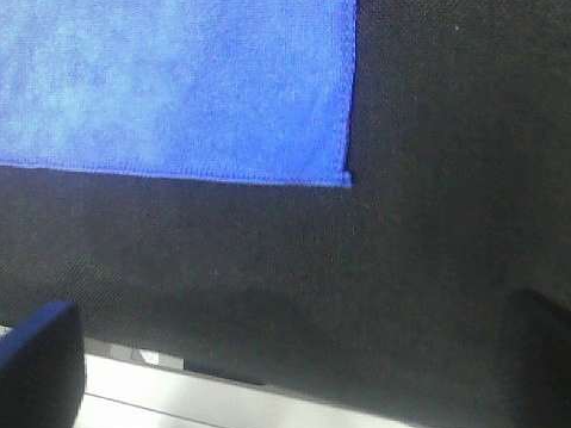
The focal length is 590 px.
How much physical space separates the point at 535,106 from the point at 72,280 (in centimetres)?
22.7

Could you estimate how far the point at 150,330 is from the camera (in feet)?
0.951

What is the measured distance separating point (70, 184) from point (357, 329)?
6.07 inches

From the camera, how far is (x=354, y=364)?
0.832 feet

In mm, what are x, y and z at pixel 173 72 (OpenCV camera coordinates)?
(-50, -63, 261)

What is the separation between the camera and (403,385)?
0.247 metres

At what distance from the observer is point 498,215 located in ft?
0.728

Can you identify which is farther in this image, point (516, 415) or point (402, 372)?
point (402, 372)

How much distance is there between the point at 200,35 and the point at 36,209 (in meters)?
0.126

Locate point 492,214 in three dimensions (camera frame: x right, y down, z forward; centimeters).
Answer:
(7.7, 0.0, 22.3)

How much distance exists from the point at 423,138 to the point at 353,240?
0.050 metres

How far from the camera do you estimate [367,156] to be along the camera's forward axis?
236 millimetres

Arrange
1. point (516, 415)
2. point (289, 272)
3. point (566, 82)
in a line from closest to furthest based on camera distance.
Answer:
point (516, 415)
point (566, 82)
point (289, 272)

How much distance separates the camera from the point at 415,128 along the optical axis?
0.747ft

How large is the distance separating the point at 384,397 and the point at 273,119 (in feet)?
0.407

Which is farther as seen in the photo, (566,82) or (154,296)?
(154,296)

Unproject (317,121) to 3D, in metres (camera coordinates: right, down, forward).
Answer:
(0.013, -0.038, 0.241)

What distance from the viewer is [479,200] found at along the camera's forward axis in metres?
0.224

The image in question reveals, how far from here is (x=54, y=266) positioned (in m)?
0.304

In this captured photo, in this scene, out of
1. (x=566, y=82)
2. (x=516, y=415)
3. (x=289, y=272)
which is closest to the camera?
(x=516, y=415)

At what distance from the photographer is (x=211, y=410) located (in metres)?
0.285

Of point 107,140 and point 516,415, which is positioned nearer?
point 516,415

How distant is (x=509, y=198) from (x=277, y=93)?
0.100m
